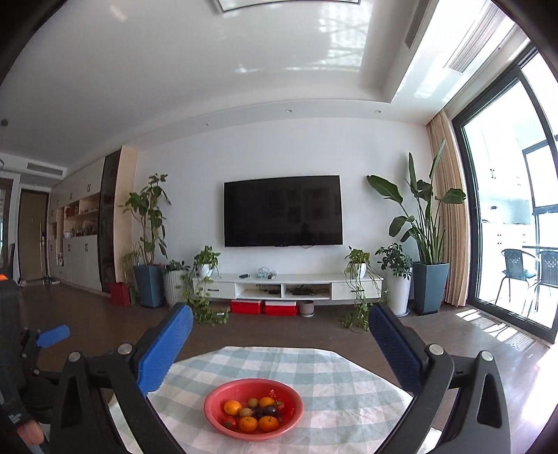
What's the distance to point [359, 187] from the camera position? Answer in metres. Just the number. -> 2.32
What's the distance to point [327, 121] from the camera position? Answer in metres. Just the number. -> 2.39
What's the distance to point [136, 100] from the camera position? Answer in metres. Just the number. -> 1.81
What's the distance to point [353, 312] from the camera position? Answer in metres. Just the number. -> 2.17
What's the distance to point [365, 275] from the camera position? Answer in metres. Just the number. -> 2.06
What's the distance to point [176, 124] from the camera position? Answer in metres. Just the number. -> 2.33
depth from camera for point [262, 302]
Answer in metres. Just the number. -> 2.34
